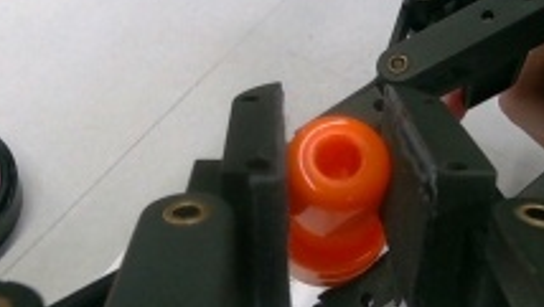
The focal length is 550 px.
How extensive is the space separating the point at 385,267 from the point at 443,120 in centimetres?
3.7

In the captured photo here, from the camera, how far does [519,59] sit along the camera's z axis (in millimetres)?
149

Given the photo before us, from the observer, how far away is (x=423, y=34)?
0.431ft

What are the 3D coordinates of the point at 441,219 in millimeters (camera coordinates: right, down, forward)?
(25, 10, 82)

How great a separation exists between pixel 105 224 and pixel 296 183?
4.69 inches

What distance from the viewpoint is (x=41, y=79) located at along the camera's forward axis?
0.797 feet

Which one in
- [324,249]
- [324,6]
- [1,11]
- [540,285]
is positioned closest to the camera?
[540,285]

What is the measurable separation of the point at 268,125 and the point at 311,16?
218 mm

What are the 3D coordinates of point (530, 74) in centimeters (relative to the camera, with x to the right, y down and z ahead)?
(8.0, -2.4, 16.9)

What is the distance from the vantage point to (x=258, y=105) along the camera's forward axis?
0.10 metres

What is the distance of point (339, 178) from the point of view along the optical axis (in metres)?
0.10

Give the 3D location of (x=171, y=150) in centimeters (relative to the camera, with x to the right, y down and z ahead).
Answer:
(-4.1, -0.1, 22.7)

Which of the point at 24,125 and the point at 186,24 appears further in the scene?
the point at 186,24

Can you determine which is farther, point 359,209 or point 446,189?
point 359,209

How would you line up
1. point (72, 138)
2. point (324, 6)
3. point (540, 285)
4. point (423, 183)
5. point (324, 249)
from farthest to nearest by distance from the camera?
point (324, 6), point (72, 138), point (324, 249), point (423, 183), point (540, 285)

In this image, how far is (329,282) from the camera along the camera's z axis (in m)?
0.12

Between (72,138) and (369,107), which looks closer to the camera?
(369,107)

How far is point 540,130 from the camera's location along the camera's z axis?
17.0 centimetres

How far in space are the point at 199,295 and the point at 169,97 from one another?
0.19m

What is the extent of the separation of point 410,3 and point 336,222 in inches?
2.56

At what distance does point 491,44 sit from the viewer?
0.424ft

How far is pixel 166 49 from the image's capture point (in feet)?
0.88

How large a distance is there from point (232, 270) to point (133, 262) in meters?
0.01
